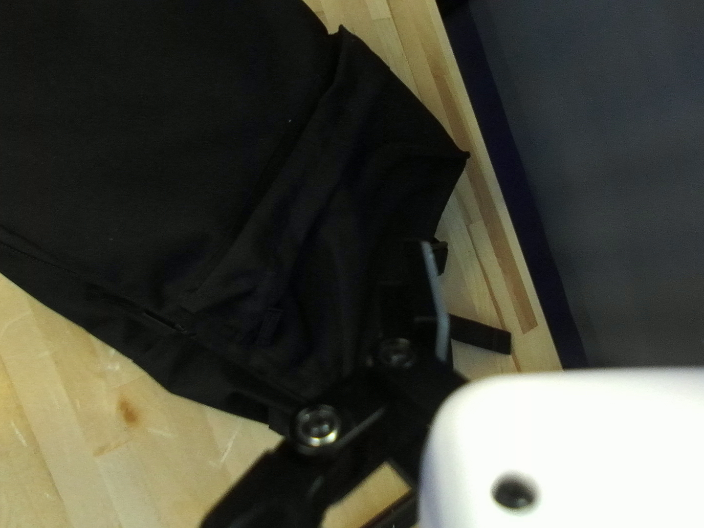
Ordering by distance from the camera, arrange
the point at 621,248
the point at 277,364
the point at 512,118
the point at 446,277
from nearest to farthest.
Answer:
the point at 277,364 < the point at 446,277 < the point at 621,248 < the point at 512,118

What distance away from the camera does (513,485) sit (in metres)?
0.067

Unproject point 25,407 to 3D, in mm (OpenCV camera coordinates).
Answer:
(-236, 104, 383)

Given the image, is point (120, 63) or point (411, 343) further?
point (120, 63)

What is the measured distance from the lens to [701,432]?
0.232ft

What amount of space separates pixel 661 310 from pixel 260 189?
56.8cm

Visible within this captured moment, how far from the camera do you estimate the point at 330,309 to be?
402 mm

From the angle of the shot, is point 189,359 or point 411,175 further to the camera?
point 411,175

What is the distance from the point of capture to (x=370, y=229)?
0.425m

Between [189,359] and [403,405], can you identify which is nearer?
[403,405]

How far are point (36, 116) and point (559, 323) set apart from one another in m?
0.698

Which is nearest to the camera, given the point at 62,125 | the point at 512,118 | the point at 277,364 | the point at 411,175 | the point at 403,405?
the point at 403,405

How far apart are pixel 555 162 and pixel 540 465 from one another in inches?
28.46

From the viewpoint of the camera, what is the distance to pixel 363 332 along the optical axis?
409mm

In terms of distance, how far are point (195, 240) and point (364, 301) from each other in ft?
0.448

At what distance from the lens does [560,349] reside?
0.767 metres

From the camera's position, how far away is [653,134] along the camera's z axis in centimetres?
60.5

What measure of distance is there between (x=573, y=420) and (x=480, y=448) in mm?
14

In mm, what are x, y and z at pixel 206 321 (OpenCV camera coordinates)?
(-102, 40, 368)

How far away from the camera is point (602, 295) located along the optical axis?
736 mm

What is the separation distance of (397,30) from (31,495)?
1.787ft

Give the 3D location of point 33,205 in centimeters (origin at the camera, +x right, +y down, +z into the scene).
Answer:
(-19.7, -3.7, 32.5)

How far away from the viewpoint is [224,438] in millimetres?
444
